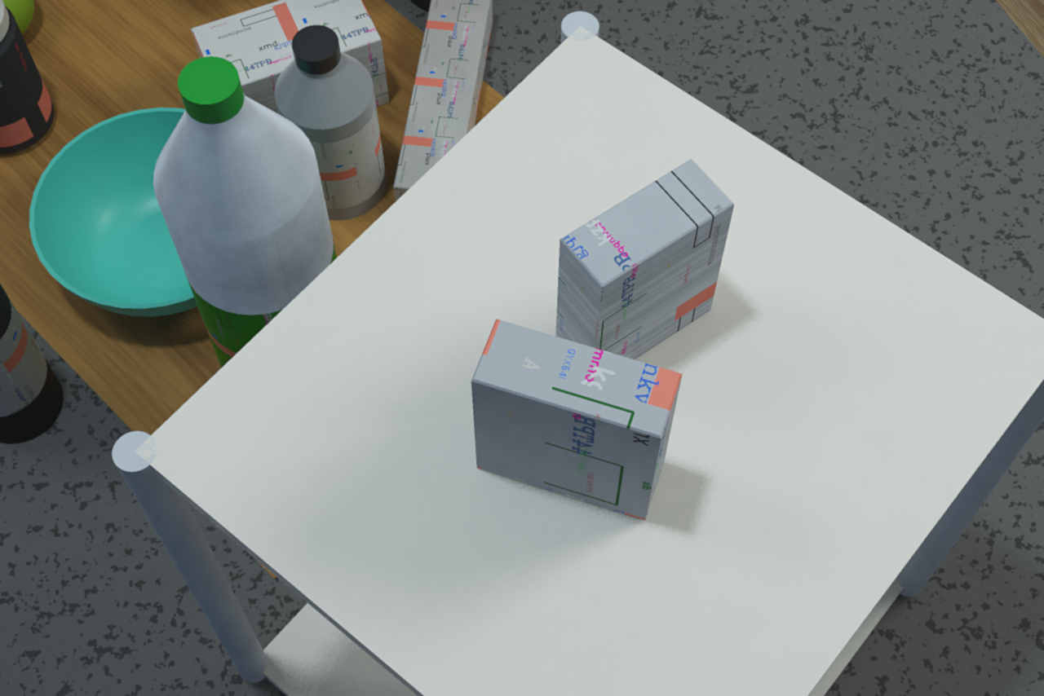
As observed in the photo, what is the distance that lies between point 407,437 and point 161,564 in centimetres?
37.1

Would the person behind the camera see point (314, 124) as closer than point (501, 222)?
No

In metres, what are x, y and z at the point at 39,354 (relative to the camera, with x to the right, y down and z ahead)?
(-0.308, 0.004, 0.945)

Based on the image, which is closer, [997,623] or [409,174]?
[997,623]

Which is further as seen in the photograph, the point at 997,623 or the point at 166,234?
the point at 166,234

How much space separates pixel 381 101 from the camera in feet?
3.623

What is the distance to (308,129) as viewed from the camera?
96.6cm

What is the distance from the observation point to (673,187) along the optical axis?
585mm

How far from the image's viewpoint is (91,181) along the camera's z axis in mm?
1039

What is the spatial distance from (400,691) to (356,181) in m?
0.353

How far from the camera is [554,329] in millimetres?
652

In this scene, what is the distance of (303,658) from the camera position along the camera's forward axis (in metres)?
0.895

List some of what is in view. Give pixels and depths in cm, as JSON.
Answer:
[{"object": "bottle", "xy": [240, 205], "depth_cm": 76.5}]

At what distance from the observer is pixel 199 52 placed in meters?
1.055

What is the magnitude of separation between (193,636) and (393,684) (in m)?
0.131

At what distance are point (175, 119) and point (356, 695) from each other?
16.69 inches

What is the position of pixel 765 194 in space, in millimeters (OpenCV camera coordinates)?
(113, -71, 686)

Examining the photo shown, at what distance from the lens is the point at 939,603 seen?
0.924 metres
